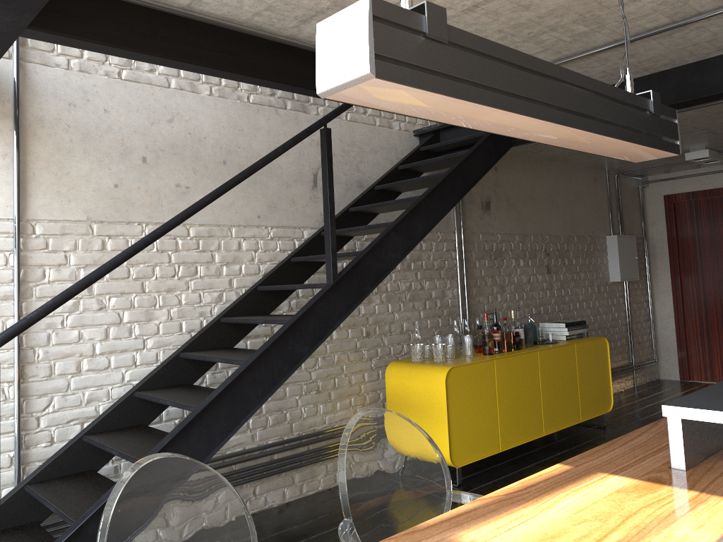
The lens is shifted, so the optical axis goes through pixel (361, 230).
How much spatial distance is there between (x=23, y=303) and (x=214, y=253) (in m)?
1.05

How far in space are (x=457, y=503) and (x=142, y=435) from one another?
1928mm

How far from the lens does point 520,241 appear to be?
5.85 metres

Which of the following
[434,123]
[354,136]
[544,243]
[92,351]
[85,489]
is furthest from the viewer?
[544,243]

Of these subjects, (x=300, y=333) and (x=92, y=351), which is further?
(x=92, y=351)

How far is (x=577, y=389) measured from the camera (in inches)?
199

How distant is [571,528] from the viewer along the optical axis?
148 centimetres

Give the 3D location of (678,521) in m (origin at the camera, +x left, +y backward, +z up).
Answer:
(-0.76, -1.50, -0.70)

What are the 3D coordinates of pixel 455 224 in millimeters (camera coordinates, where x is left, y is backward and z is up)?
(-785, -5203, 47)

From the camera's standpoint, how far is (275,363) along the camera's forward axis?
9.30ft

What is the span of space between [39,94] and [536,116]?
2.81 m

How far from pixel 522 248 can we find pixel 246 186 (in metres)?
3.02

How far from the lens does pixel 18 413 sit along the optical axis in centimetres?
290

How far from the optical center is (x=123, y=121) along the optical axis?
11.2 feet

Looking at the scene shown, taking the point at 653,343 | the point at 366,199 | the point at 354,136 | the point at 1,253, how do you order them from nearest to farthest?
the point at 1,253, the point at 366,199, the point at 354,136, the point at 653,343

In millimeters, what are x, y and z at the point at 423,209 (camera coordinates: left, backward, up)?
(-357, -3607, 118)

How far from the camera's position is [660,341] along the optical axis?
7584mm

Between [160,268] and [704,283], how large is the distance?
638 cm

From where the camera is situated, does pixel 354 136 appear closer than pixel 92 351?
No

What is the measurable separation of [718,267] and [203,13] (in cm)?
674

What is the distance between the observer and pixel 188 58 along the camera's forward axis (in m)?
2.55

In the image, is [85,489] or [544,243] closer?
[85,489]

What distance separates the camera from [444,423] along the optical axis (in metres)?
3.97
